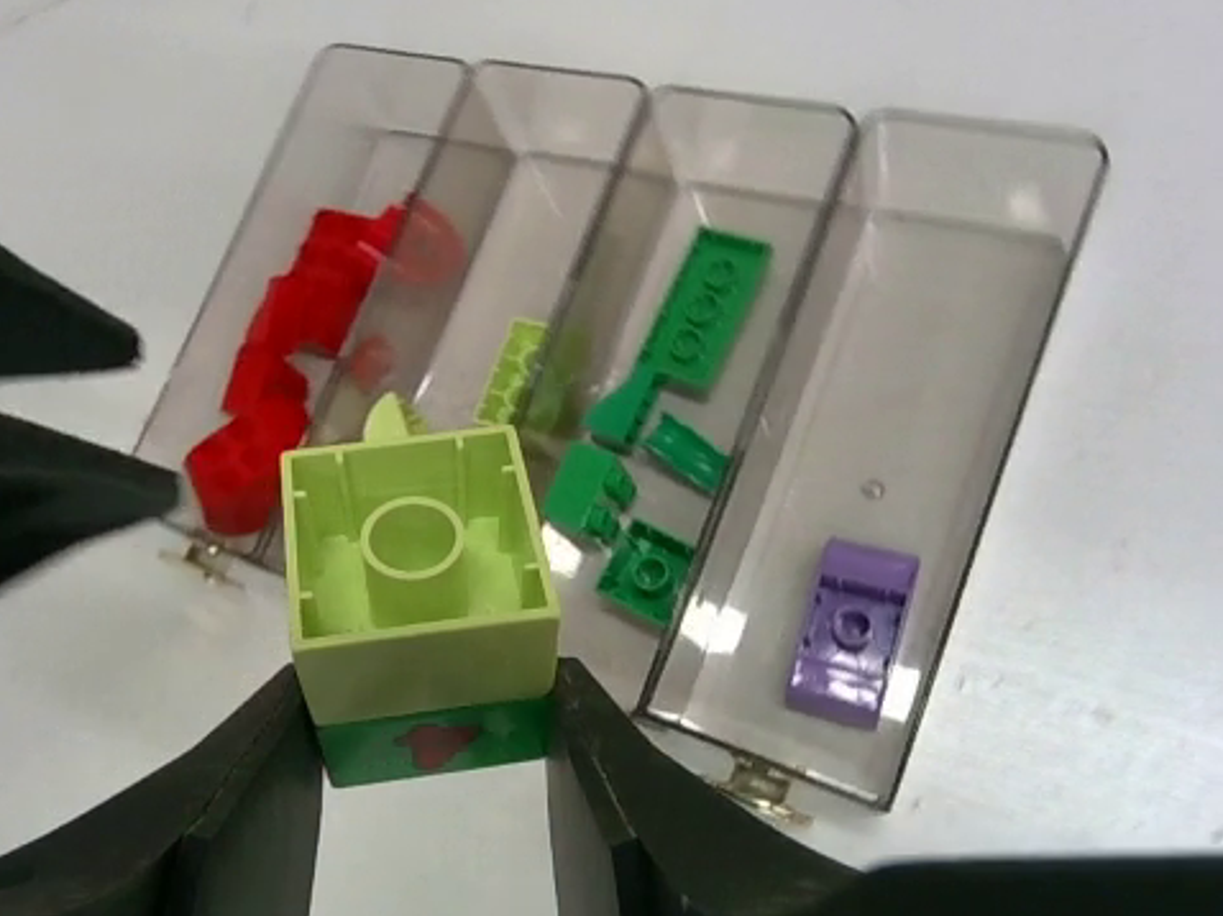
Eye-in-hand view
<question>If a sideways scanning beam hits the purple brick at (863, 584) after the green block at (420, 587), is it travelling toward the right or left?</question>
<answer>Right.</answer>
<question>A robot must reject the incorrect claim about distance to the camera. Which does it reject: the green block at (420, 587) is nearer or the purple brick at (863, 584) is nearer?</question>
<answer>The purple brick is nearer.</answer>
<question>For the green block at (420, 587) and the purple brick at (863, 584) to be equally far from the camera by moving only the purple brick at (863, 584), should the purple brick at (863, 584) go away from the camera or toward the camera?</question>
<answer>Toward the camera.</answer>
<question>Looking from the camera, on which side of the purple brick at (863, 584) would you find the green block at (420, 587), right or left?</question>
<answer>Left.</answer>
